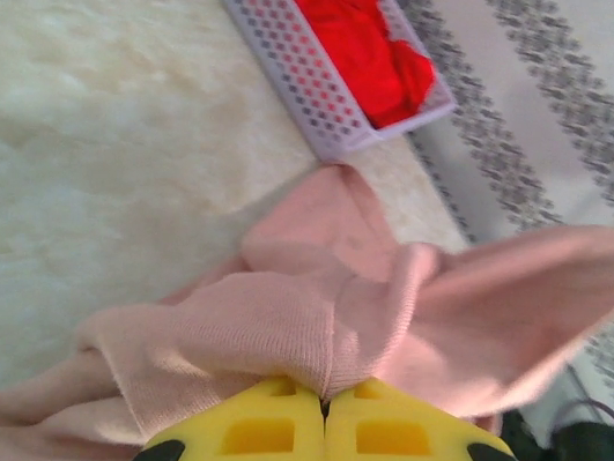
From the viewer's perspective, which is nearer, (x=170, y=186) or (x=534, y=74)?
(x=170, y=186)

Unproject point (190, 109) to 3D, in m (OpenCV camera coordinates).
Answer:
(-0.109, -0.114, 0.429)

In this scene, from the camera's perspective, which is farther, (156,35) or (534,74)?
(534,74)

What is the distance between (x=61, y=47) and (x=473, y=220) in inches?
24.43

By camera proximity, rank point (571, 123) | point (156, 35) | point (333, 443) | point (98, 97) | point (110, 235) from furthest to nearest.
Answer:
point (571, 123), point (156, 35), point (98, 97), point (110, 235), point (333, 443)

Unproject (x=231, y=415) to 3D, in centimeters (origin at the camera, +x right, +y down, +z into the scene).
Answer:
(-1.2, 2.9, 7.2)

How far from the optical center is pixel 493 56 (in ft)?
2.137

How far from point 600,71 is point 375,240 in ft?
1.253

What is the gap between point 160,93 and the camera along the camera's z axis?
0.413m

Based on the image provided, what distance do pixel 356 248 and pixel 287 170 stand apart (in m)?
0.112

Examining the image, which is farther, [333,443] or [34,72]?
[34,72]

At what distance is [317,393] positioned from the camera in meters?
0.080

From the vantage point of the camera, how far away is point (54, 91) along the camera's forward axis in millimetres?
349

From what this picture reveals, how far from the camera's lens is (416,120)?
0.539 m

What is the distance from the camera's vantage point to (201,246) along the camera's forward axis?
37.6 centimetres

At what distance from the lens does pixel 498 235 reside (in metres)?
0.728

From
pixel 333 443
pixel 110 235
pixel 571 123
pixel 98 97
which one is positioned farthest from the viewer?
pixel 571 123

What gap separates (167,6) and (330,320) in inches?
18.58

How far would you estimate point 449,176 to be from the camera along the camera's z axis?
2.457ft

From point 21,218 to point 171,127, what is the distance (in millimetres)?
151

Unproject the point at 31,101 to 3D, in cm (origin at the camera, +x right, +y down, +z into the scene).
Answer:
(-20.0, -9.4, 33.4)

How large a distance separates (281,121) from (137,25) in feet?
0.554

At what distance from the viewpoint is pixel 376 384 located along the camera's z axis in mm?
83
